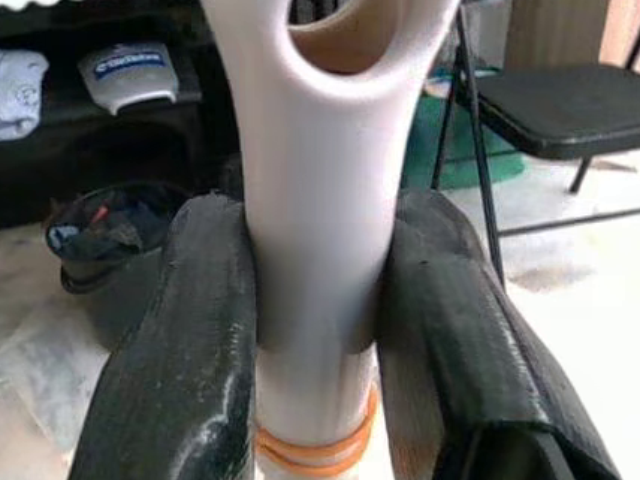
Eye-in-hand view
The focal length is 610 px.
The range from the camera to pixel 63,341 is 1.18 meters.
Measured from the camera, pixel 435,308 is 0.07 meters away.
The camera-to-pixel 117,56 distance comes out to 1.10 meters.
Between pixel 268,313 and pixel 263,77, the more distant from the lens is pixel 268,313.
